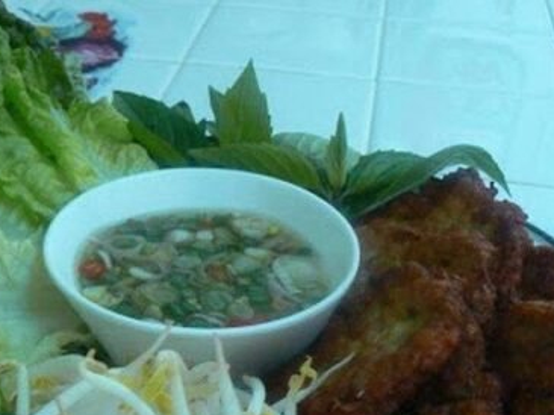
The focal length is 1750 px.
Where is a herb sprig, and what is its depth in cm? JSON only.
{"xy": [289, 149], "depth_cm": 59.6}
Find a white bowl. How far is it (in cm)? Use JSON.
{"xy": [205, 199], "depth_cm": 59.5}
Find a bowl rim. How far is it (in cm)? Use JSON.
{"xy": [200, 330], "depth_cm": 51.7}
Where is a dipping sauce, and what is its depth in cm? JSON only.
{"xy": [202, 270], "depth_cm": 56.6}
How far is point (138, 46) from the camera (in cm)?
86.4
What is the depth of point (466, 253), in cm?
53.0
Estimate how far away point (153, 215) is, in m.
0.593
